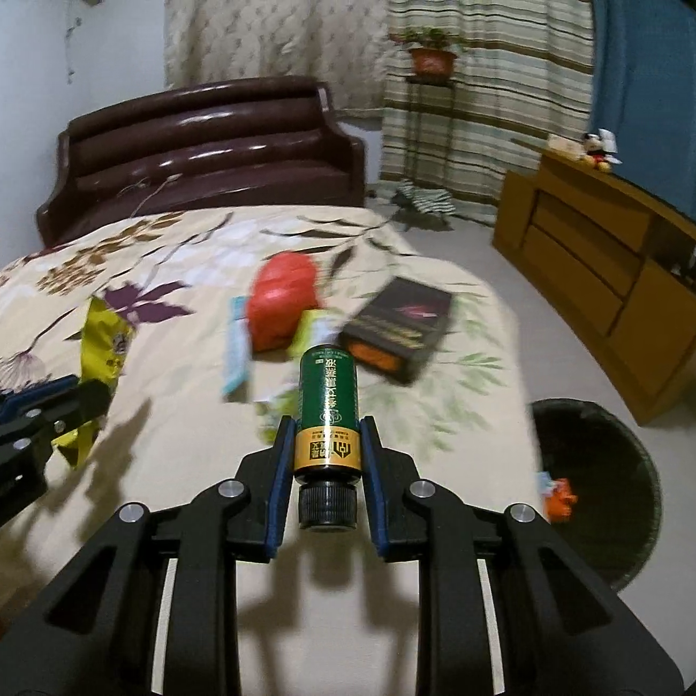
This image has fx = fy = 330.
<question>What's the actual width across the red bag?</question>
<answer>49 millimeters</answer>
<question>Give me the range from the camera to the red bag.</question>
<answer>221 millimeters</answer>
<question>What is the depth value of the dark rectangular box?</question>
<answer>210 millimeters</answer>
